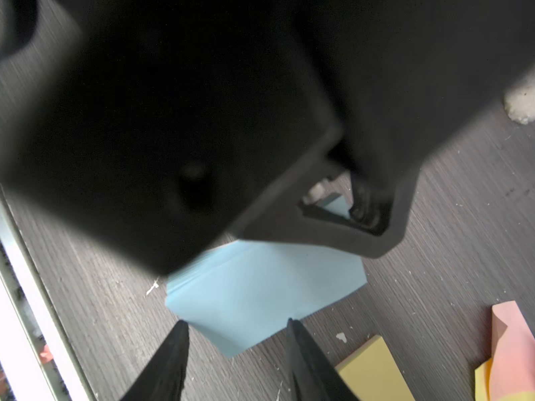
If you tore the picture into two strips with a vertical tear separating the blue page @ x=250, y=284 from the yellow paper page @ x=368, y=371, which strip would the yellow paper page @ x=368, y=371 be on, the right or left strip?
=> Right
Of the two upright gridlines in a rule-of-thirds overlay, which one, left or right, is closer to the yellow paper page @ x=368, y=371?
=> Right
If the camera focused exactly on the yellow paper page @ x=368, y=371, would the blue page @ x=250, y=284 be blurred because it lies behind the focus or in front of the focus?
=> In front of the focus
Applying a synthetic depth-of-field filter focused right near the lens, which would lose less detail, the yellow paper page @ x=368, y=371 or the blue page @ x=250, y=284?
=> The blue page
